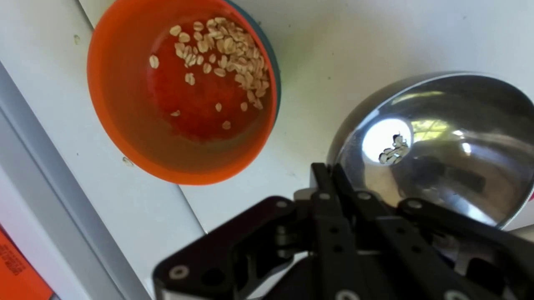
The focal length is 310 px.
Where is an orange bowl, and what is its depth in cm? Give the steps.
Position in the image: (125, 137)
Opposite edges: (89, 92), (280, 92)
Apparent span = 280 - 89 = 191 px
True span ≈ 11.9 cm
Distance = focal length × true span / apparent span = 310 × 11.9 / 191 = 19.3 cm
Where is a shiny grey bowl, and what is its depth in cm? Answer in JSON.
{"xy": [467, 167], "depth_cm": 18.4}
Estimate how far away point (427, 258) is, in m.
0.084
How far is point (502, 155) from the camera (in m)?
0.172
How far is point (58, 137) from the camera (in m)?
0.268
